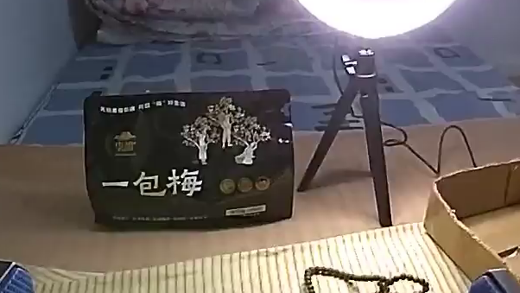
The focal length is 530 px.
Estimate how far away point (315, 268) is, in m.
0.52
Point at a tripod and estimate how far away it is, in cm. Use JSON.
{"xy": [361, 67], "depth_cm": 58.5}
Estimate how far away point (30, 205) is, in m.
0.64
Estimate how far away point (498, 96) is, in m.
0.98
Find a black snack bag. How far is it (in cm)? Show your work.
Position in the image: (207, 161)
Edge pixels: (85, 162), (293, 157)
Size in pixels = sqrt((293 - 85)^2 + (162 - 157)^2) = 208 px
True size ≈ 23.4 cm
Distance = focal length * true size / size in pixels = 530 * 23.4 / 208 = 59.6 cm
